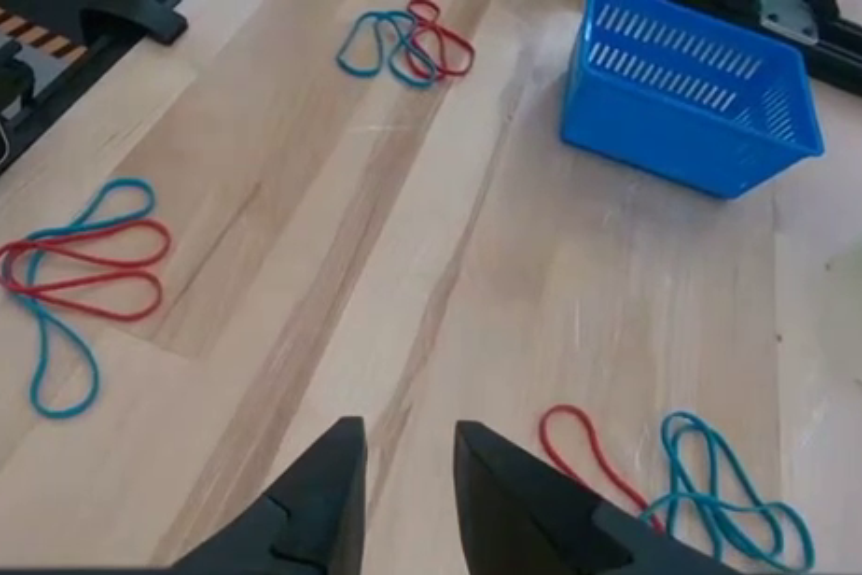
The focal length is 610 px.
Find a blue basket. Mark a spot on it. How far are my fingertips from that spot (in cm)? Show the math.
Where the fingertips would meet: at (413, 441), depth ≈ 10.9 cm
Blue basket: at (722, 84), depth ≈ 42.8 cm
Ahead = object depth - fingertip depth = 42.8 - 10.9 = 31.9 cm
Right of the fingertips ≈ 25.3 cm
Down from the fingertips ≈ -19.9 cm
Straight-line distance = sqrt(ahead^2 + right^2 + down^2) = sqrt(31.9^2 + 25.3^2 + (-19.9)^2) = 45.3 cm
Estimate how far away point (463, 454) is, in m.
0.096
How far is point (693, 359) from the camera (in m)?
0.327
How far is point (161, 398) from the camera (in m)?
0.258
